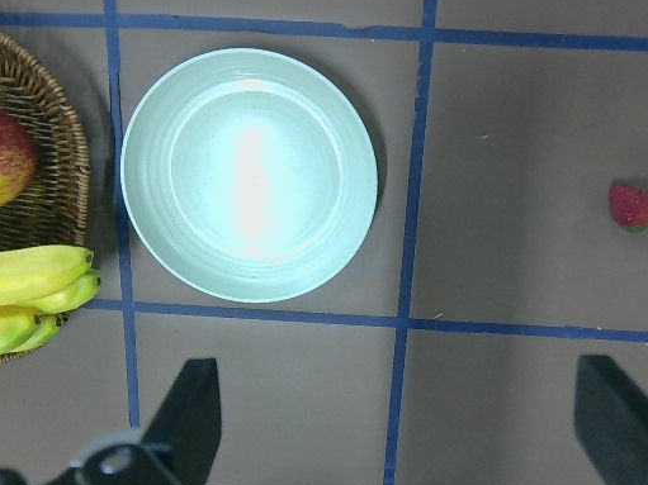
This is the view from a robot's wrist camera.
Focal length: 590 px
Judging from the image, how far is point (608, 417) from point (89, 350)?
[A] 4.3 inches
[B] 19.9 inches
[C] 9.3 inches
B
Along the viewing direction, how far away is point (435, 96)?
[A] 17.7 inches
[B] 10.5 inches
A
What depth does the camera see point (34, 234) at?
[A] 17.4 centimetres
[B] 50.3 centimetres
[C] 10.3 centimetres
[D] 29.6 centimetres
B
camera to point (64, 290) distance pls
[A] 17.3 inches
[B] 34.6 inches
A
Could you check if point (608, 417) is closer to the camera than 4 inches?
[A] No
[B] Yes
A
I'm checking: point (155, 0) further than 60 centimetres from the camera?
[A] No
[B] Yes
A
